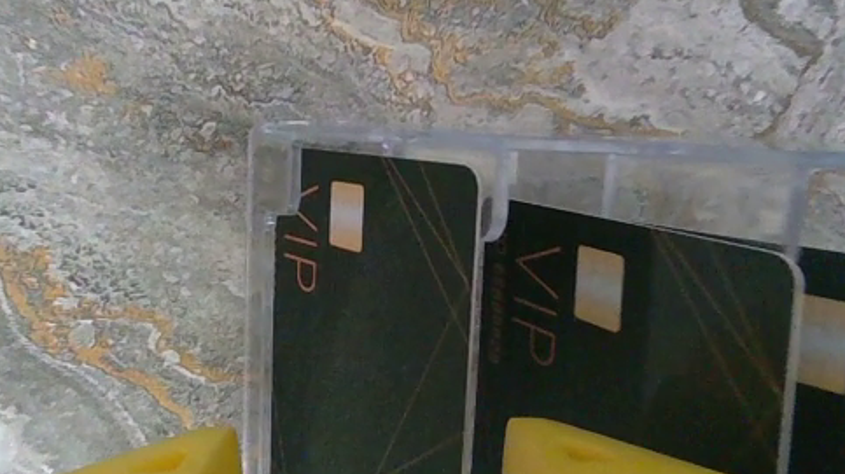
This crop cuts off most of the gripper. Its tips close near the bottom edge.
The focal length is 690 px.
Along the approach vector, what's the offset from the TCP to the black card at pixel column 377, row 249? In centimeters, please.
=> 2.3 cm.
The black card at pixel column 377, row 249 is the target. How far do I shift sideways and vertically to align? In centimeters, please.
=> 0.1 cm to the right, then 1.9 cm up.
